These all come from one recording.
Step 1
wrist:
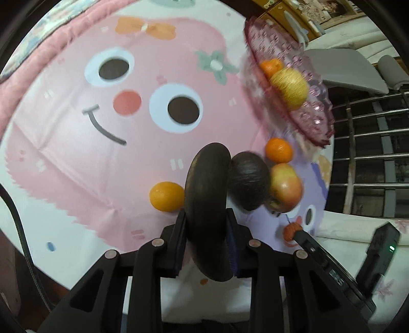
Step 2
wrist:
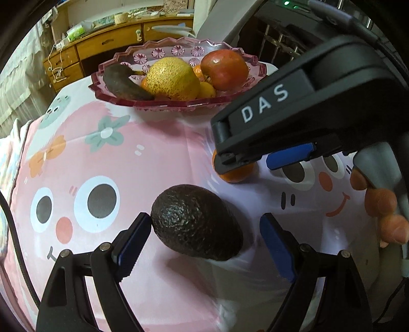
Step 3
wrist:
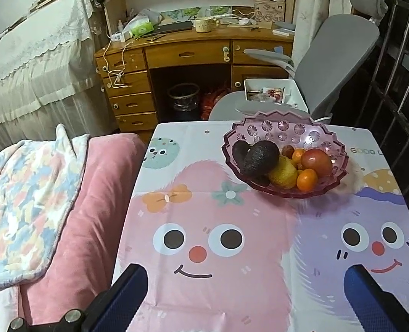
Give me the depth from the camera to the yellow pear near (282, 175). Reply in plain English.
It's about 42.8 centimetres away.
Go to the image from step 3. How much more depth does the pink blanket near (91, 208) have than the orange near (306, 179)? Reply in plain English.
Depth difference is 28.1 centimetres.
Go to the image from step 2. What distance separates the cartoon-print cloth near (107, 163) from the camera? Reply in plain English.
It's 17.3 centimetres away.
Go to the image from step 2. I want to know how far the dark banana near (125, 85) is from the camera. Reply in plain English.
14.8 centimetres from the camera.
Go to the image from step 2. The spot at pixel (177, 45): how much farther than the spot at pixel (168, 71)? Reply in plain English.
Roughly 11.6 centimetres farther from the camera.
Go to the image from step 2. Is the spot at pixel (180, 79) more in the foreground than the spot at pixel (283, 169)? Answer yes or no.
Yes.
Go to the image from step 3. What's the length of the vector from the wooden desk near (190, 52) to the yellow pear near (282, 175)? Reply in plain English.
Roughly 107.1 centimetres in a straight line.
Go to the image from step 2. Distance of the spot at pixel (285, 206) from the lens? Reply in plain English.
Somewhere near 16.7 centimetres.
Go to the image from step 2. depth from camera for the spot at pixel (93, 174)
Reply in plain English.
Roughly 16.5 centimetres.
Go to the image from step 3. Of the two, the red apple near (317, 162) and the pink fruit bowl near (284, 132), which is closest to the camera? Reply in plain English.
That would be the red apple.
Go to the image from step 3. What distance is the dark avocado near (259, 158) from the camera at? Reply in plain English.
I'd estimate 41.1 centimetres.
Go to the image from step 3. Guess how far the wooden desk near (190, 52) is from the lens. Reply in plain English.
That's 123.3 centimetres.
